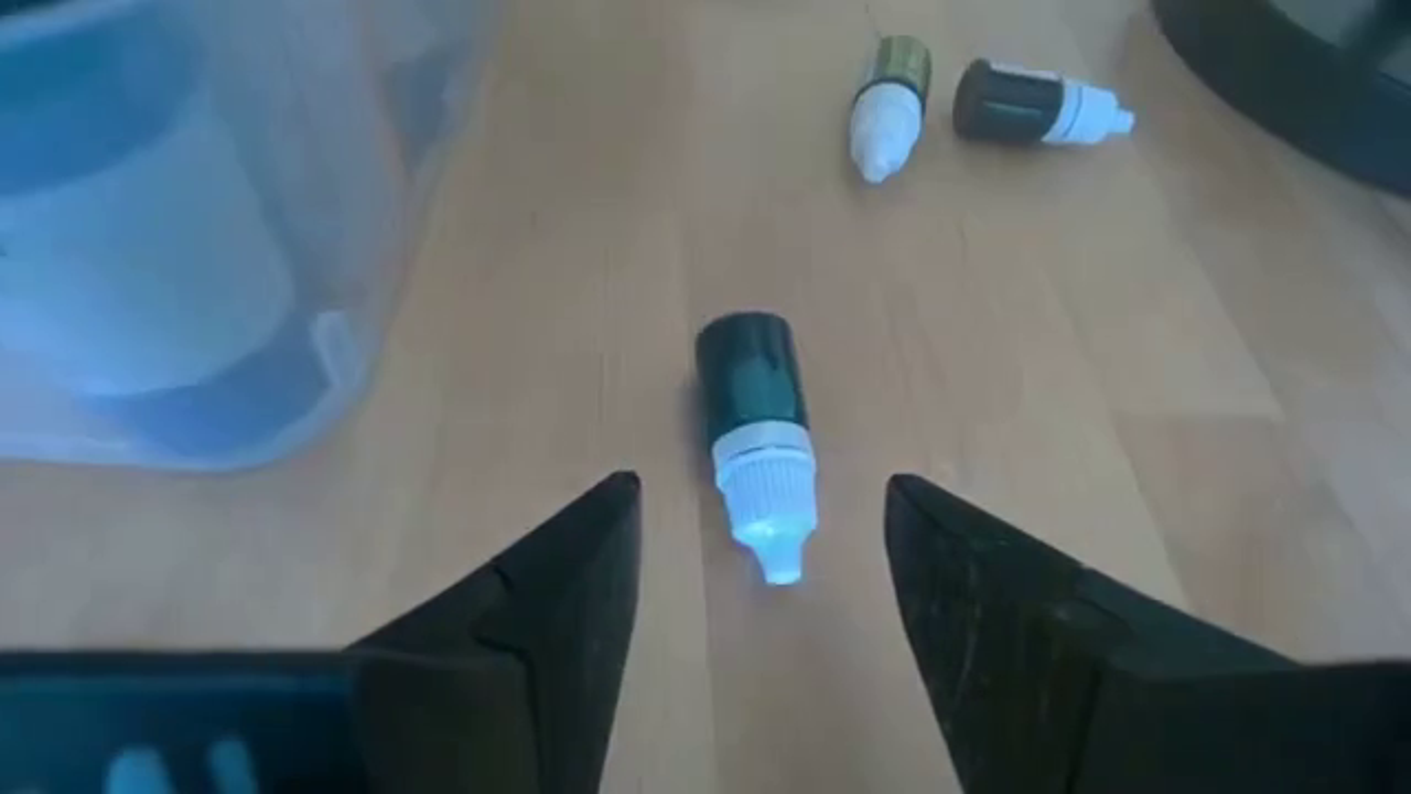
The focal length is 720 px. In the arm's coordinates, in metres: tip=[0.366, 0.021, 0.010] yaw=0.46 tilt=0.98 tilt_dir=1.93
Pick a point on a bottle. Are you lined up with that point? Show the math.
Bottle: pixel (757, 415)
Where the gripper would land if lowered vertically: (758, 547)
Error right in the image ≈ -0.001 m
Error up in the image ≈ 0.021 m
Image right, in the arm's axes = (cos(yaw), sin(yaw)) = (cos(0.46), sin(0.46)) = (0.896, 0.444)
Image up, in the arm's axes = (-sin(yaw), cos(yaw)) = (-0.444, 0.896)
Move = error right × image right + error up × image up = -0.001 × (0.896, 0.444) + 0.021 × (-0.444, 0.896) = (-0.010, 0.018) m
Goal = tip + move = (0.366, 0.021) + (-0.010, 0.018) = (0.356, 0.039) m
Distance to move = √((-0.010)² + 0.018²) = 0.021 m
Lined up (within 0.02 m)? 0.021 ≥ 0.02, so no
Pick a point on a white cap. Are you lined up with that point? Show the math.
White cap: pixel (885, 133)
Where the gripper would land if lowered vertically: (758, 547)
Error right in the image ≈ 0.035 m
Error up in the image ≈ 0.107 m
Image right, in the arm's axes = (cos(yaw), sin(yaw)) = (cos(0.46), sin(0.46)) = (0.896, 0.444)
Image up, in the arm's axes = (-sin(yaw), cos(yaw)) = (-0.444, 0.896)
Move = error right × image right + error up × image up = 0.035 × (0.896, 0.444) + 0.107 × (-0.444, 0.896) = (-0.016, 0.111) m
Goal = tip + move = (0.366, 0.021) + (-0.016, 0.111) = (0.350, 0.132) m
Distance to move = √((-0.016)² + 0.111²) = 0.112 m
Lined up (within 0.02 m)? 0.112 ≥ 0.02, so no
